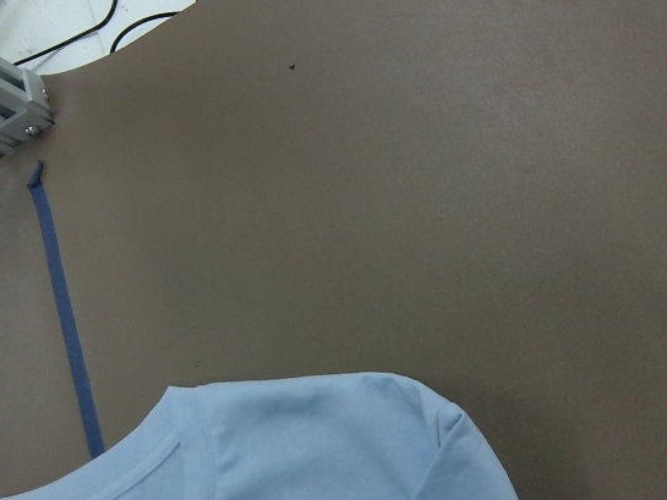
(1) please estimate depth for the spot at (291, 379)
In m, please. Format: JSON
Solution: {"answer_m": 0.28}
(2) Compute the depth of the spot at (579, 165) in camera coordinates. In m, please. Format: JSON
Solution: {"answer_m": 0.26}
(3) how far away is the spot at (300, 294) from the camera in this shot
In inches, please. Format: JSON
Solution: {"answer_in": 12}
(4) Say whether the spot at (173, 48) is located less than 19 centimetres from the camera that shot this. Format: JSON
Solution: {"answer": false}
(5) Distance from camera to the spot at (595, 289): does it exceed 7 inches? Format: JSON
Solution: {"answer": true}
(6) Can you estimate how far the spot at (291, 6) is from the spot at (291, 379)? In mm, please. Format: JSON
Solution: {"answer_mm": 215}
